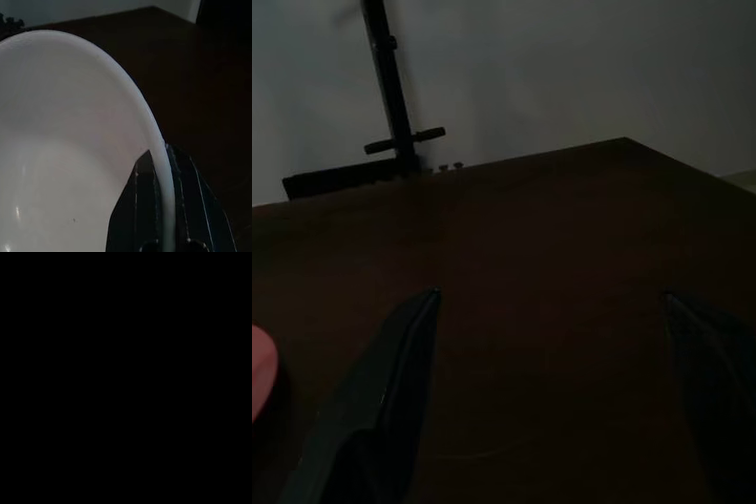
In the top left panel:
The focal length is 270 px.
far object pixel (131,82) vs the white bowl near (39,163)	the white bowl near (39,163)
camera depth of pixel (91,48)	9.4 centimeters
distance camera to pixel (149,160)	8.5 centimeters
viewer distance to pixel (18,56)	12.0 centimeters
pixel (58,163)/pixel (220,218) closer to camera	pixel (220,218)
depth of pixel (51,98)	13.2 centimeters
